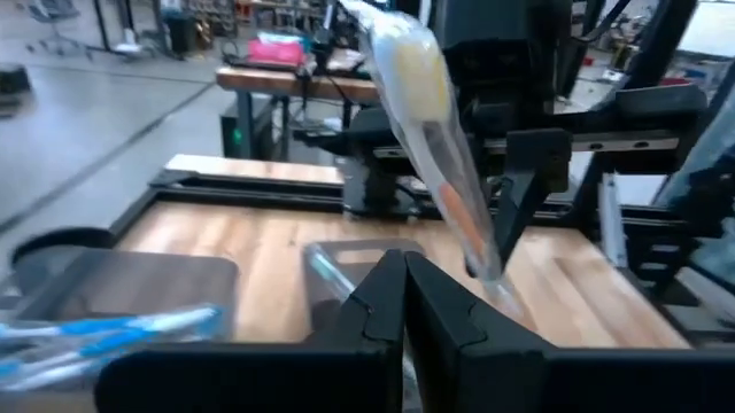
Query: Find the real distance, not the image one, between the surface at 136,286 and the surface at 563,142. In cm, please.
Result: 46.8 centimetres
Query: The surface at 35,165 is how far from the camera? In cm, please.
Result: 242.9 centimetres
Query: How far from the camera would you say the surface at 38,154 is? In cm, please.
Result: 257.1 centimetres
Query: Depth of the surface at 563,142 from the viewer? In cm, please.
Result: 18.5 centimetres
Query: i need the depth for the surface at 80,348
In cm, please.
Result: 31.6 centimetres
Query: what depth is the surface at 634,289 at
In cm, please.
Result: 53.5 centimetres
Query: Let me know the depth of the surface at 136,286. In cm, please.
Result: 43.7 centimetres
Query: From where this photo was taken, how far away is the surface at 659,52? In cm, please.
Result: 51.6 centimetres
